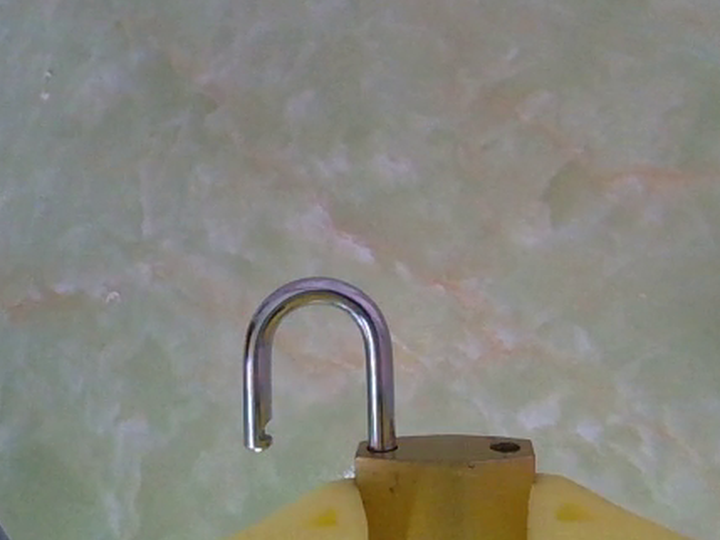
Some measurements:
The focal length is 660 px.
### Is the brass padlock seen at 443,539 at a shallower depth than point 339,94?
yes

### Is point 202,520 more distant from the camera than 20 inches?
no

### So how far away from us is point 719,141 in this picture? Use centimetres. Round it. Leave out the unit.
17

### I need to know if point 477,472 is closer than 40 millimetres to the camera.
no

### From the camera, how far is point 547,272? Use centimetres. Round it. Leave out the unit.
19

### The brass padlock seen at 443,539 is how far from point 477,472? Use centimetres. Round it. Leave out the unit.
1

